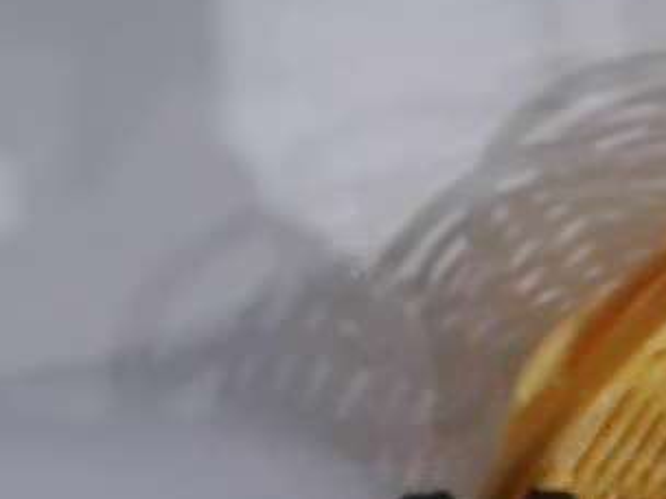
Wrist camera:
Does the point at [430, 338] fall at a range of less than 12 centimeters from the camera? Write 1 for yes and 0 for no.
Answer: 0
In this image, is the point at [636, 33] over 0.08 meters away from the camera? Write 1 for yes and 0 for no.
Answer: 1
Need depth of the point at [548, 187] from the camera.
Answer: 14.8 centimeters
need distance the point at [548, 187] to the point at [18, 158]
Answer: 6.5 centimeters
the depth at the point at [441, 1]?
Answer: 14.1 centimeters
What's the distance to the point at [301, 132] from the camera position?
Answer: 14.3 centimeters
